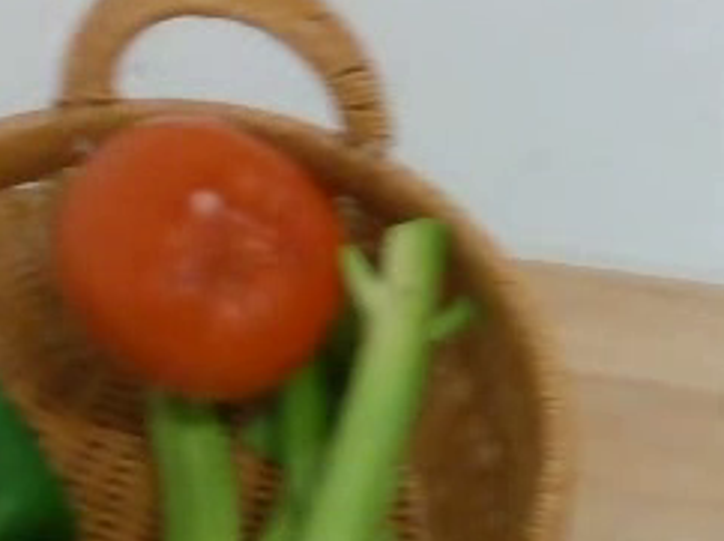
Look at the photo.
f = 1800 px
In this picture, how far from the camera is the tomato (centimeters)? Round it. Answer in a sentence.
Answer: Along the camera's viewing axis, the tomato is 53 centimeters out.
Determine whether the tomato is narrower than 17 centimeters. Answer yes or no.
Answer: yes
